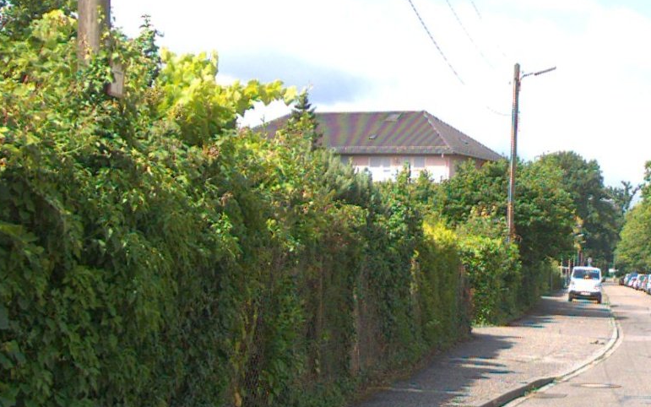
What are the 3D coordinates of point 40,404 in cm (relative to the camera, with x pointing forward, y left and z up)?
(652, 134, -90)

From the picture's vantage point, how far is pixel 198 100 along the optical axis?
907 cm

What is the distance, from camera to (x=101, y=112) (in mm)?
7120

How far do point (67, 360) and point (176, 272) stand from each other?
1299 millimetres

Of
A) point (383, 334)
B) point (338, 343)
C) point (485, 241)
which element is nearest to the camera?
point (338, 343)

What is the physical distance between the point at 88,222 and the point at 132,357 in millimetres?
742

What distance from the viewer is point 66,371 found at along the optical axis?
672cm

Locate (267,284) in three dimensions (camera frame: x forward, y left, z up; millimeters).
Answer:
(11595, 490, -654)

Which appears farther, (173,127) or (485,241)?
(485,241)

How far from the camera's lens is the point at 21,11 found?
908cm

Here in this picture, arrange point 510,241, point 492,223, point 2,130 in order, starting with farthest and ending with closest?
point 510,241 → point 492,223 → point 2,130

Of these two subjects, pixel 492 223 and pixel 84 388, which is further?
pixel 492 223

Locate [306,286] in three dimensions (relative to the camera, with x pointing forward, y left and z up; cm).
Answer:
(1306, 17, -76)

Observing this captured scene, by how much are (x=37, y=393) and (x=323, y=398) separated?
7323mm

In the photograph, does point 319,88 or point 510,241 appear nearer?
point 319,88

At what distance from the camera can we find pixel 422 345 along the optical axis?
21.5 meters

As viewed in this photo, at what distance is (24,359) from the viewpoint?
20.3ft

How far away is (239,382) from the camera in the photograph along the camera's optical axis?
1101 centimetres

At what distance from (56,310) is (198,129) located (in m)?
2.74

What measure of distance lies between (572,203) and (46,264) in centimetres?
4396

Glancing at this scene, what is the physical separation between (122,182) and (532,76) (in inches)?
1454

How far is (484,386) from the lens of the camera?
17894 mm

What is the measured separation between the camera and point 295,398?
12457 mm
